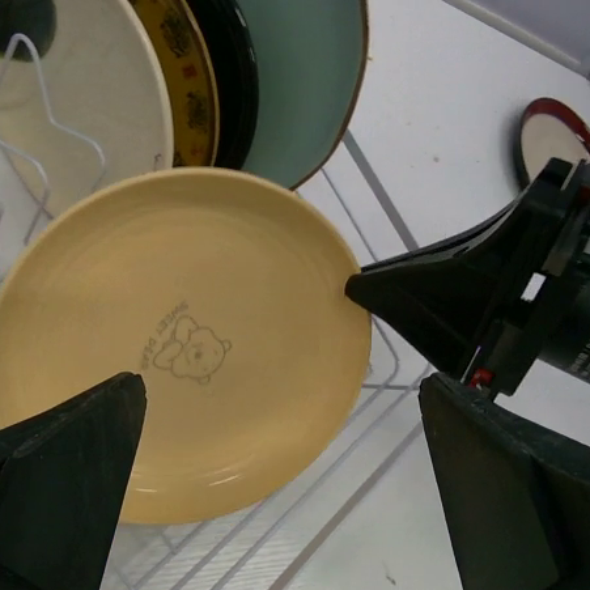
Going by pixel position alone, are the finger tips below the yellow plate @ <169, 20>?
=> Yes.
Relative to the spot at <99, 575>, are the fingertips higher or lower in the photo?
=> The fingertips are higher in the photo.
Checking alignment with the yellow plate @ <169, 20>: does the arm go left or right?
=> Should be left.
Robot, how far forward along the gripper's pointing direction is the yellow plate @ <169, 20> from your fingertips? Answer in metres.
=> It's 0.197 metres.
